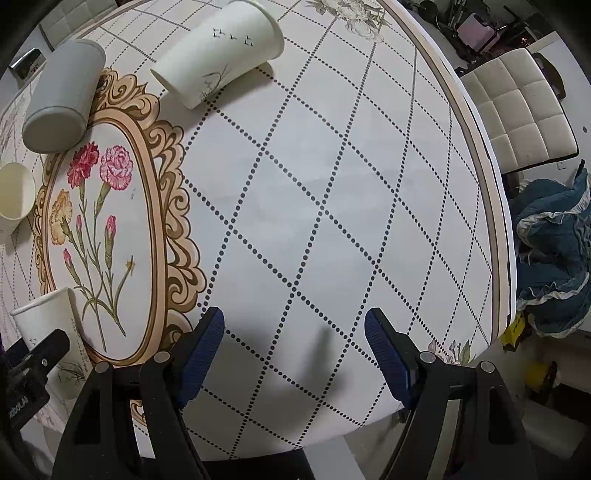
Give me the range from the camera to pixel column 289, row 427. [cm] A rough figure will do.
Approximately 17 cm.
Give me the depth of pixel column 363, row 168. [cm] A rough figure will do.
17 cm or so.
Need depth of pixel column 345, row 145 from the camera. [cm] A rough figure will do.
That's 17 cm.
